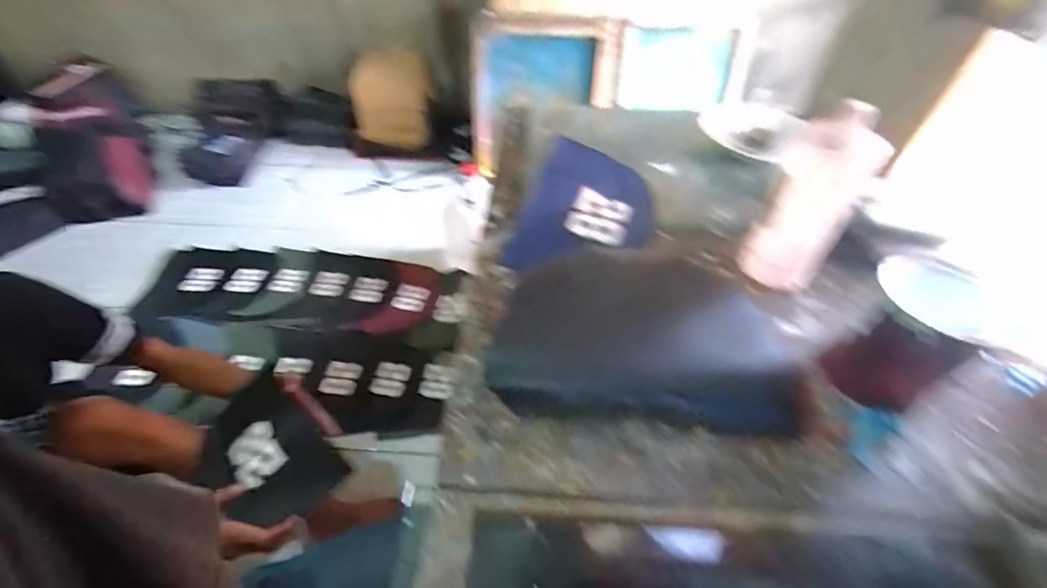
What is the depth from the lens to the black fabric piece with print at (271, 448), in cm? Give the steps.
Opposite edges: (219, 413), (314, 508)
Actual size across the view ≈ 22.6 cm
Size in pixels = √((314 - 219)² + (508 - 413)²) = 134 px
Focal length ≈ 460 px
Distance = focal length · actual size / size in pixels = 460 · 22.6 / 134 = 77.6 cm
